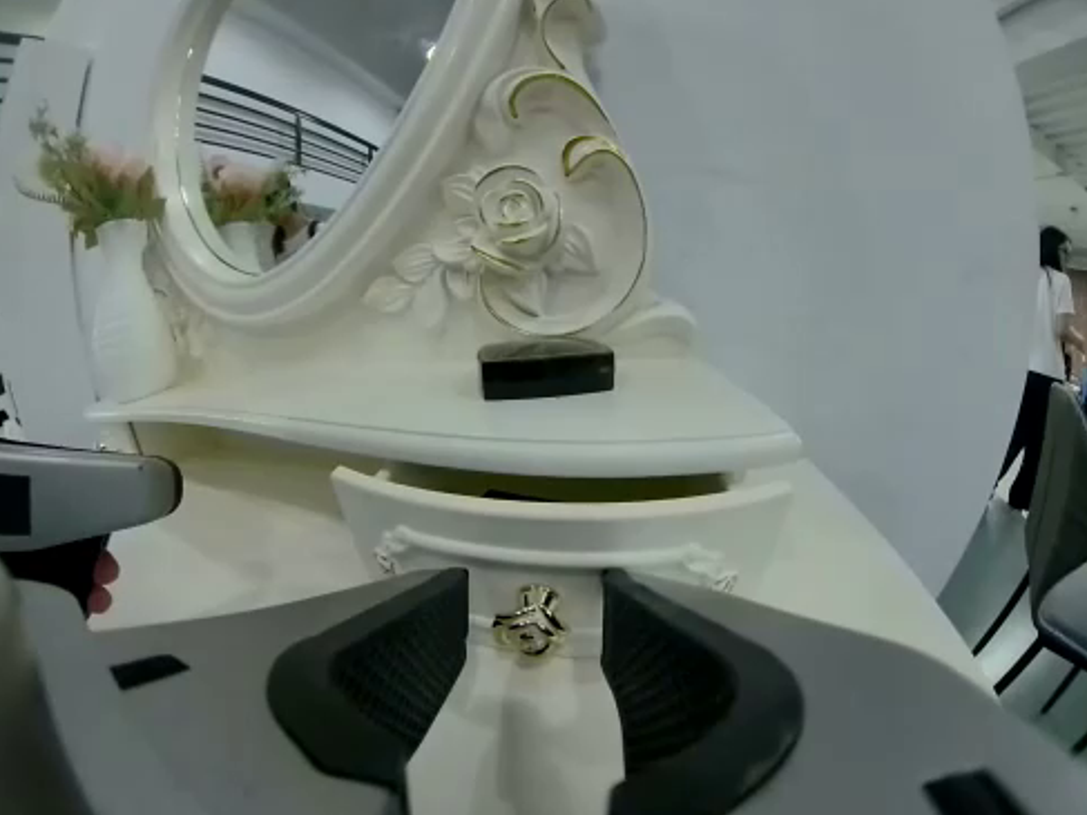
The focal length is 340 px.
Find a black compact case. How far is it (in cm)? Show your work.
Position in the image: (547, 367)
Edges: (481, 373), (615, 361)
Apparent size = √((615 − 481)² + (373 − 361)²) = 135 px
Actual size ≈ 6.2 cm
Depth = focal length × actual size / apparent size = 340 × 6.2 / 135 = 15.6 cm
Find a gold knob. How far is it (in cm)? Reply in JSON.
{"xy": [530, 621], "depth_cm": 10.4}
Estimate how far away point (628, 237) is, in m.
0.194
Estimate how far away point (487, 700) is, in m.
0.102
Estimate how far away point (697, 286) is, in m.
0.245
